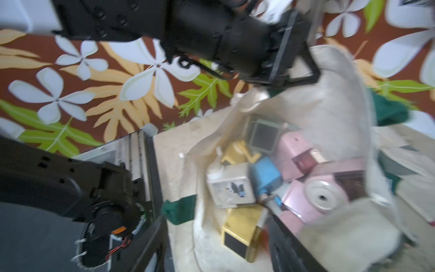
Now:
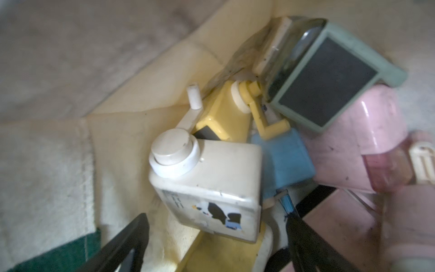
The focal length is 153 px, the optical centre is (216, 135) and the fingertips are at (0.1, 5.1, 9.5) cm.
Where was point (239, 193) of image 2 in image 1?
[240, 175]
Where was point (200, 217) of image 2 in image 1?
[229, 195]
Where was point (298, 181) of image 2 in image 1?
[274, 179]
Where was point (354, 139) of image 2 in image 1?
[288, 153]
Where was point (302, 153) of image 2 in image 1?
[272, 167]
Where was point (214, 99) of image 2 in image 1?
[227, 149]
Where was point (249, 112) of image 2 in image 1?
[243, 153]
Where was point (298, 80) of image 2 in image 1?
[255, 136]
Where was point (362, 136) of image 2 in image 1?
[287, 151]
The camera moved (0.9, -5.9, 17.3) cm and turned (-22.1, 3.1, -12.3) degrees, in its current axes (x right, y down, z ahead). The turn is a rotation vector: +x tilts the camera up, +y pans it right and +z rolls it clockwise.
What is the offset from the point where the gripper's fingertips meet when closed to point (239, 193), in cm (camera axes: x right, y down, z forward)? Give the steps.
Match in image 1: (240, 175)
Lens distortion: small
Without the rotation = (240, 175) rotated by (22.1, -3.1, 12.3) degrees = (228, 119)
Parallax in y = 119 - 193 = -74 px
Pixels from centre = 119 - 135 = -16 px
Depth = (focal length * move down - pixels from centre * move ahead) / parallax = (153 * (-5.9) - (-16) * 17.3) / (-74) = (-902.7 - (-276.8)) / (-74) = -625.9 / (-74) = 8.5 cm
Right of the camera ~ 1.3 cm
Down from the camera ~ 3.0 cm
Offset = (right, down, depth) - fingertips = (1.3, 3.0, 8.5) - (0.1, 5.1, 9.5) = (1.2, -2.1, -1.0) cm
Is that point where the fingertips would close? no
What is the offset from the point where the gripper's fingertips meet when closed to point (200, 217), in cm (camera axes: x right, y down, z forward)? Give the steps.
Match in image 1: (229, 195)
Lens distortion: small
Without the rotation = (229, 195) rotated by (22.1, -3.1, 12.3) degrees = (214, 134)
Parallax in y = 134 - 217 = -83 px
Pixels from centre = 134 - 135 = -1 px
Depth = (focal length * move down - pixels from centre * move ahead) / parallax = (153 * (-5.9) - (-1) * 17.3) / (-83) = (-902.7 - (-17.3)) / (-83) = -885.4 / (-83) = 10.7 cm
Right of the camera ~ -1.1 cm
Down from the camera ~ 5.4 cm
Offset = (right, down, depth) - fingertips = (-1.1, 5.4, 10.7) - (0.1, 5.1, 9.5) = (-1.2, 0.3, 1.2) cm
Is that point where the fingertips would close? maybe
